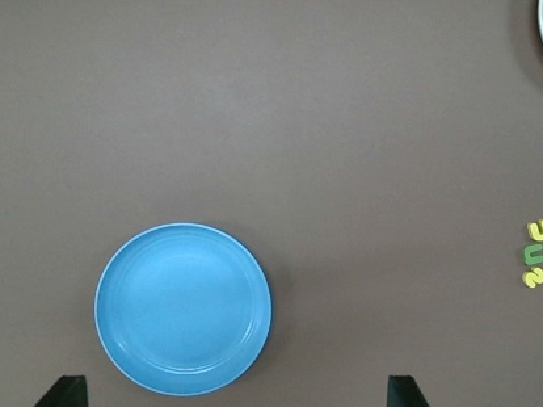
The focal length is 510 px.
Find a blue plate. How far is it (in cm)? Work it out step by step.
Location: (181, 296)
Edge pixels: (95, 309), (270, 309)
Size in pixels = 270 - 95 = 175 px
Real size ≈ 19.8 cm
Distance = focal length * real size / size in pixels = 510 * 19.8 / 175 = 57.7 cm
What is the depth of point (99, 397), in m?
0.598
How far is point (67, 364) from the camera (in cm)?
59.5
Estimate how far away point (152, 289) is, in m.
0.588
